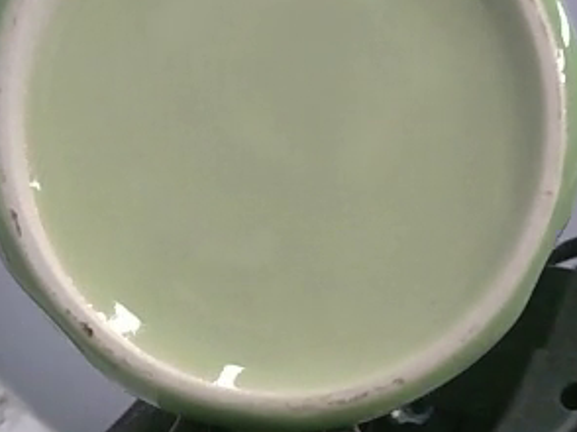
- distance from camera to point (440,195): 9.7 cm
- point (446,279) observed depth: 9.8 cm
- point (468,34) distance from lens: 9.5 cm
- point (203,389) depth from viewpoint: 9.9 cm
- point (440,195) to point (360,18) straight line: 2.4 cm
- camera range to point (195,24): 9.6 cm
